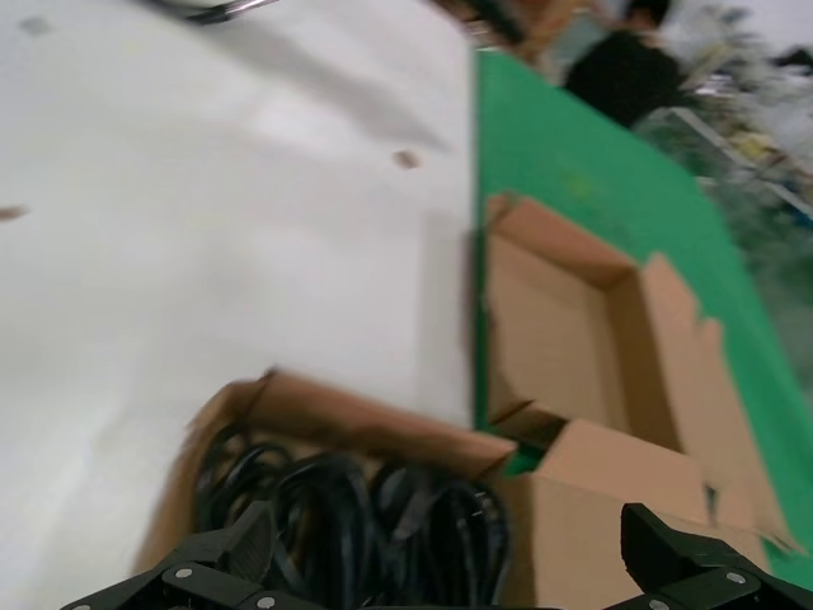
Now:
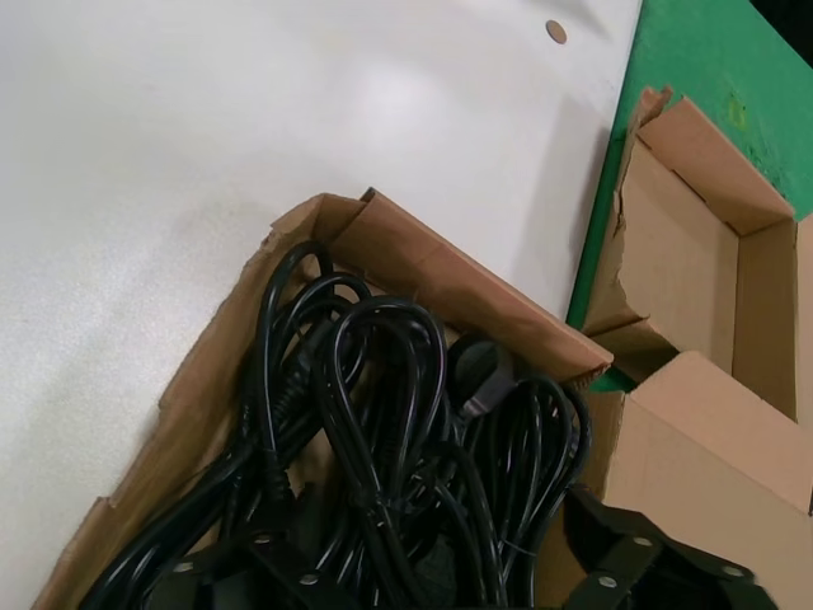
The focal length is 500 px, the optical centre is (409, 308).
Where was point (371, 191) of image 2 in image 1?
[272, 370]
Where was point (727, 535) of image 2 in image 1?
hidden
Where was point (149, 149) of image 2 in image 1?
[59, 376]
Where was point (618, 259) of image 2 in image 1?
[499, 354]
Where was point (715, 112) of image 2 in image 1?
[556, 189]
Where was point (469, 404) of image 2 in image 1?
[397, 531]
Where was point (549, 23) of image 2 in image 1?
[395, 155]
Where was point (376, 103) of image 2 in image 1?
[262, 270]
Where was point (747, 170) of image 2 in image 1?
[589, 240]
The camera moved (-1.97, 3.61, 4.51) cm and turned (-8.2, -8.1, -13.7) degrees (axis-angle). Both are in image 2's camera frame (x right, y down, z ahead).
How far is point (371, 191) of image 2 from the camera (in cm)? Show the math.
Match in image 1: (272, 370)
Lens distortion: small
Corrected for the turn = (272, 370) rotated by (8.2, 8.1, 13.7) degrees = (343, 273)
Parallax in y = 273 - 191 = 82 px
Pixels from centre = 273 - 308 = -35 px
Depth = (focal length * move down - pixels from centre * move ahead) / parallax = (500 * 3.61 - (-35) * 4.51) / 82 = (1805 - (-157.85)) / 82 = 1962.85 / 82 = 23.9 cm
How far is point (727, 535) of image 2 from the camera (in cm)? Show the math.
Match in image 1: hidden, so can't triangulate
Depth by eye ~ 30.0 cm
